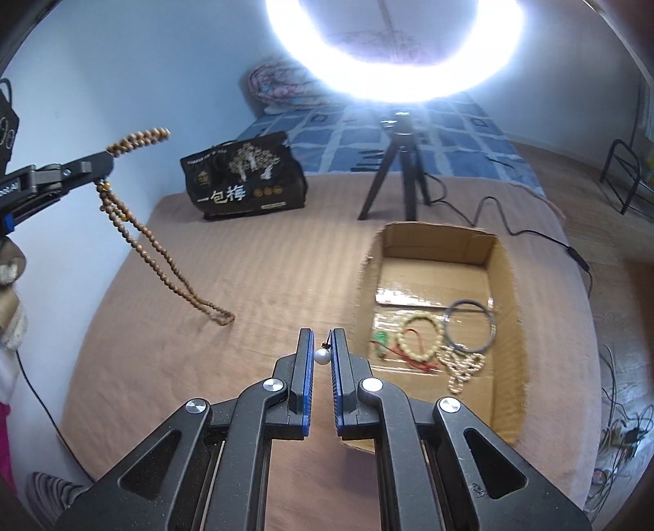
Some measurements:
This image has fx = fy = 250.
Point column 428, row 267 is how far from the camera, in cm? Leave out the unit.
32.1

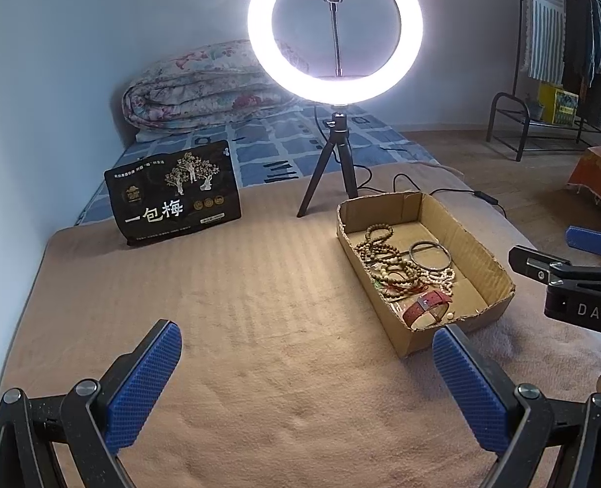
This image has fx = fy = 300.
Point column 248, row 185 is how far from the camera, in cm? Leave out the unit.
69.3

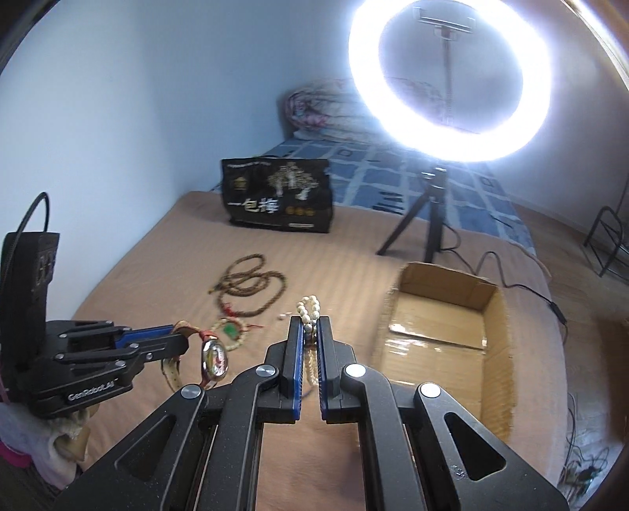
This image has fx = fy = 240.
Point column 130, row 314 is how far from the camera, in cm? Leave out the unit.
35.8

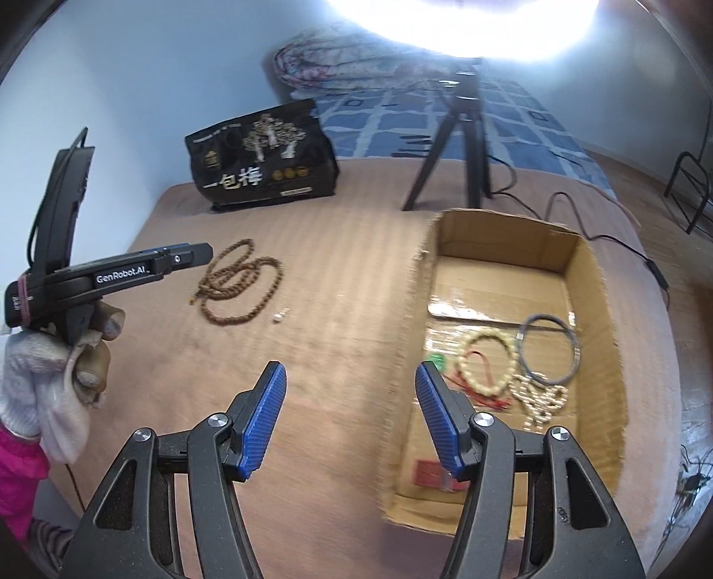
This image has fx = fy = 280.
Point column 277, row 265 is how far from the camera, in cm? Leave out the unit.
32.5

